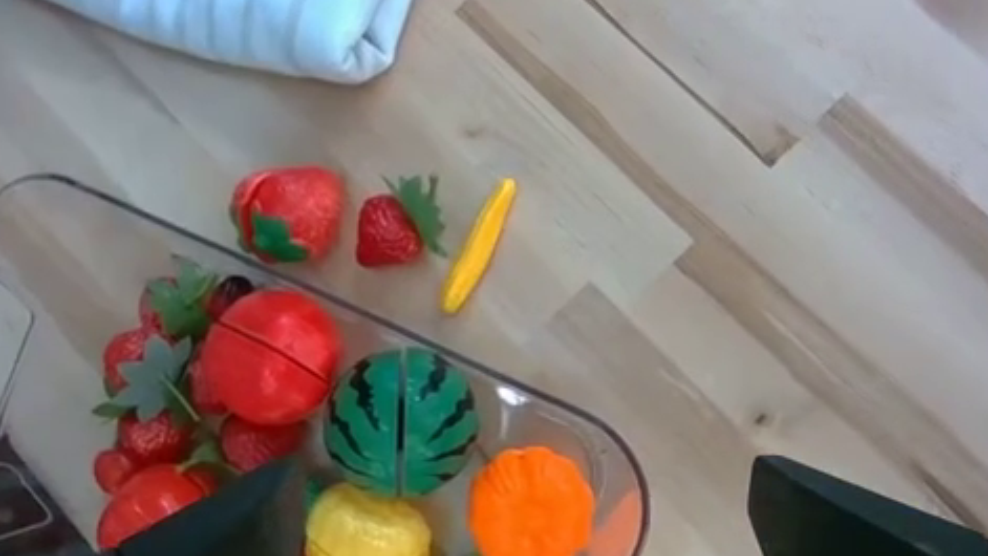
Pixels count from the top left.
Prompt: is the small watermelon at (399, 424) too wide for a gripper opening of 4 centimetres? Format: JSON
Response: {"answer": true}

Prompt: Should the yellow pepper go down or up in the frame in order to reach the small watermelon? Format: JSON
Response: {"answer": "down"}

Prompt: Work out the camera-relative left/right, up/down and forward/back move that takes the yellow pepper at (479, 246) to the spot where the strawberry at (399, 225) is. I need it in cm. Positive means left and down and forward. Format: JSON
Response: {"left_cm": 3.4, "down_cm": -0.7, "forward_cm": -1.0}

